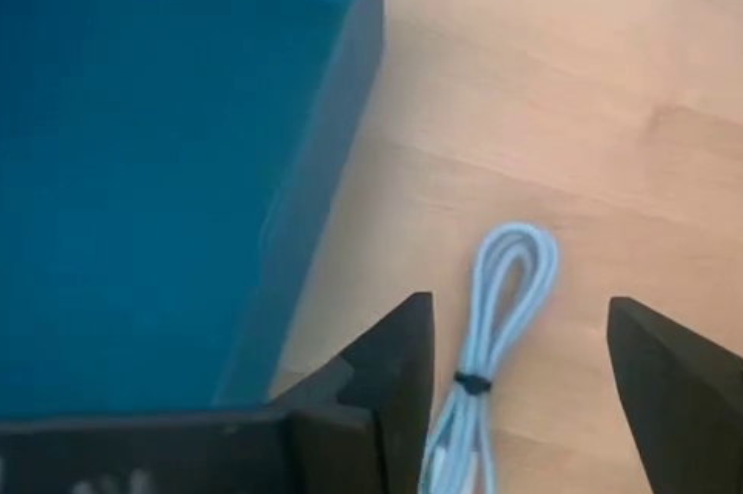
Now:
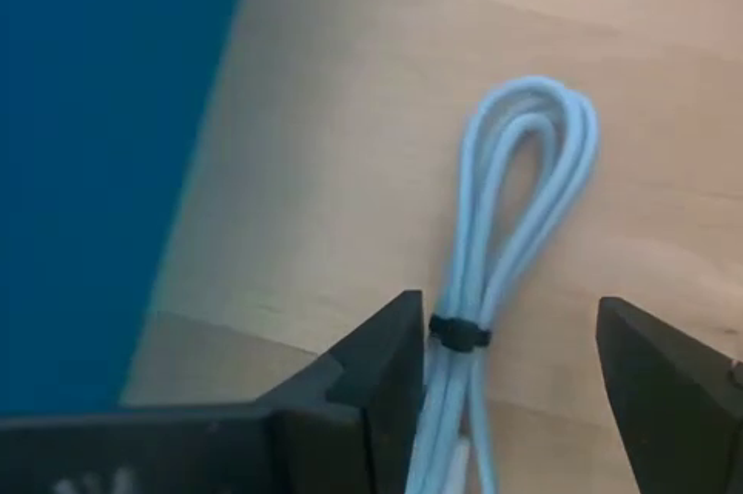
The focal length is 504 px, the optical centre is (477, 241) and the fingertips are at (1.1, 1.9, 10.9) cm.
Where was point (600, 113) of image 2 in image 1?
[561, 248]
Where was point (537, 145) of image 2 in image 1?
[522, 267]
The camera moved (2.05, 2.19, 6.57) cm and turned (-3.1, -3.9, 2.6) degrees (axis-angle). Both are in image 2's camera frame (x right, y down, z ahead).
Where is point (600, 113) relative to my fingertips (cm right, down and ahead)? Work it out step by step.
Match in image 1: (561, 248)
Lens distortion: small
Without the rotation = (561, 248) rotated by (3.1, 3.9, -2.6) degrees = (596, 216)
Parallax in y = 216 - 113 = 103 px
Pixels from centre = 216 - 241 = -25 px
Depth = (focal length × move down - pixels from centre × move ahead) / parallax = (504 × 2.19 - (-25) × 6.57) / 103 = (1103.76 - (-164.25)) / 103 = 1268.01 / 103 = 12.3 cm
Right of the camera = (x - centre x) × depth / focal length = (600 - 477) × 12.3 / 504 = 3.0 cm
Down from the camera = (y - centre y) × depth / focal length = (113 - 241) × 12.3 / 504 = -3.1 cm
From the fingertips = (right, down, depth) - fingertips = (3.0, -3.1, 12.3) - (1.1, 1.9, 10.9) = (1.9, -5.0, 1.4) cm
Between the fingers? no
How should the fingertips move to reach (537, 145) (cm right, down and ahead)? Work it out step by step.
Match in image 1: (522, 267)
Lens distortion: small
Without the rotation = (522, 267) rotated by (3.1, 3.9, -2.6) degrees = (557, 237)
Parallax in y = 237 - 145 = 92 px
Pixels from centre = 237 - 241 = -4 px
Depth = (focal length × move down - pixels from centre × move ahead) / parallax = (504 × 2.19 - (-4) × 6.57) / 92 = (1103.76 - (-26.28)) / 92 = 1130.04 / 92 = 12.3 cm
Right of the camera = (x - centre x) × depth / focal length = (537 - 477) × 12.3 / 504 = 1.5 cm
Down from the camera = (y - centre y) × depth / focal length = (145 - 241) × 12.3 / 504 = -2.3 cm
From the fingertips = (right, down, depth) - fingertips = (1.5, -2.3, 12.3) - (1.1, 1.9, 10.9) = (0.4, -4.2, 1.4) cm
Between the fingers? no
